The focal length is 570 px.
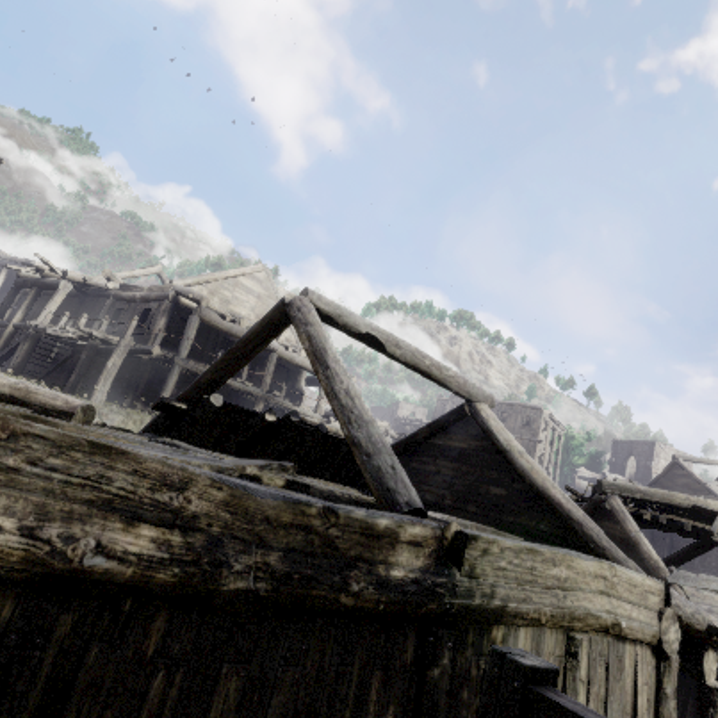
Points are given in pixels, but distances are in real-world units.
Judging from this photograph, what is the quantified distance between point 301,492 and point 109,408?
15.6 metres

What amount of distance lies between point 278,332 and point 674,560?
1680cm

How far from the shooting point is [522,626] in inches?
252

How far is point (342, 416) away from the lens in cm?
756

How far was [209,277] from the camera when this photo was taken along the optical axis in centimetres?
2736

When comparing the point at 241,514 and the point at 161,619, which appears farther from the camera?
the point at 241,514

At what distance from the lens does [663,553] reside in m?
40.6

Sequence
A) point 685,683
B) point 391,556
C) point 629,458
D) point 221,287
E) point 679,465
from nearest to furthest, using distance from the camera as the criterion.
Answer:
point 391,556, point 685,683, point 221,287, point 679,465, point 629,458

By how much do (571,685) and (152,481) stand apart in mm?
5456

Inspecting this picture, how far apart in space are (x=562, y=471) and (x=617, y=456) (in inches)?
253

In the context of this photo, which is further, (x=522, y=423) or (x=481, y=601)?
(x=522, y=423)

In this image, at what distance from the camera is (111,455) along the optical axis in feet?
13.3

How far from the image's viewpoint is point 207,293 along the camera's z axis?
27.6 meters

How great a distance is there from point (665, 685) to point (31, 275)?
103 ft

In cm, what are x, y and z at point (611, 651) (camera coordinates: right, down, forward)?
(328, 371, 742)

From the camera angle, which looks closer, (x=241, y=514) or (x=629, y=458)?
(x=241, y=514)

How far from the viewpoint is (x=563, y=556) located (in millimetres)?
6906

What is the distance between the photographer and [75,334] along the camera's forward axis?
22.7 meters

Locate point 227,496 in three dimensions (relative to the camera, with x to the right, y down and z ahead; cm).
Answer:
(-94, 99, 452)

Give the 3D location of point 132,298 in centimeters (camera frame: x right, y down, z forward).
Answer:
(-1010, -291, 2734)

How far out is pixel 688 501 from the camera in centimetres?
1658

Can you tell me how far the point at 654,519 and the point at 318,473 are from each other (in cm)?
964

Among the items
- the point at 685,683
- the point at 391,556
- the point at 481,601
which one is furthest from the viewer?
the point at 685,683
